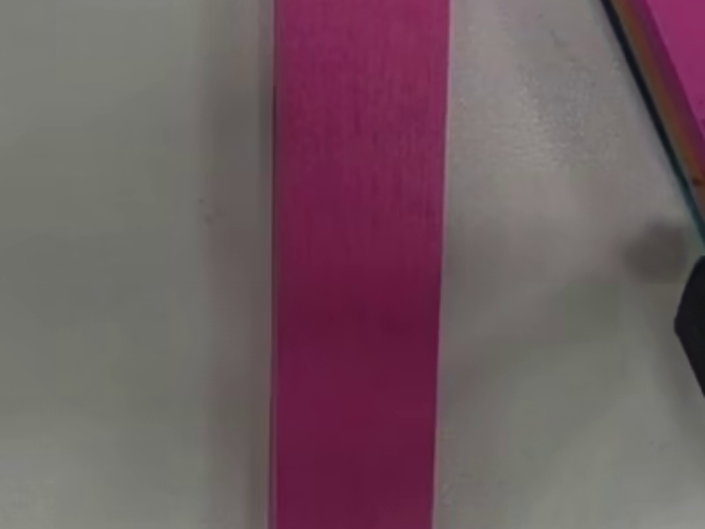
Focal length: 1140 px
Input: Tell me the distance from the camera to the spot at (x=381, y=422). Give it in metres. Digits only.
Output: 0.130
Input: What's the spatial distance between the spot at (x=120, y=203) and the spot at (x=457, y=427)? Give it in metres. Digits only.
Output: 0.048
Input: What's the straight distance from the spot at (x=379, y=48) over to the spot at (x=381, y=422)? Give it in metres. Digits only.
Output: 0.041
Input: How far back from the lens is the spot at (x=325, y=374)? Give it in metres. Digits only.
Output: 0.128
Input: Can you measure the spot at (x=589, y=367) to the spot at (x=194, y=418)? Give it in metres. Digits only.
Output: 0.047
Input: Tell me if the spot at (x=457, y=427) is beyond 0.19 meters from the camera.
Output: No.
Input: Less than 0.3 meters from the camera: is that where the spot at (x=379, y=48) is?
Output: Yes.
